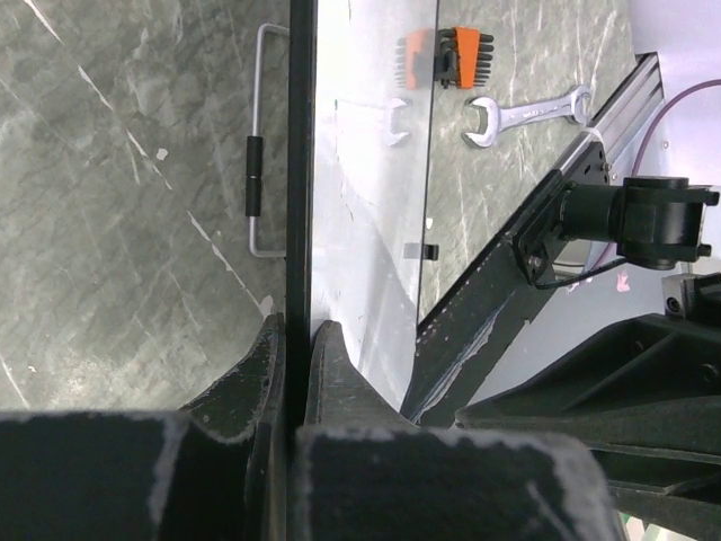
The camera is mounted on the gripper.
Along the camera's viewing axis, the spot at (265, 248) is 34.0 cm out.
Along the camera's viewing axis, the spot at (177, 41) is 28.0 cm out.
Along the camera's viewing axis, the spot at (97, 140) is 26.0 cm out.
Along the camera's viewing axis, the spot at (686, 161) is 76.8 cm out.
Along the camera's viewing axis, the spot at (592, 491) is 3.4 cm out.
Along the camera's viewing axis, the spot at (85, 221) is 26.2 cm out.
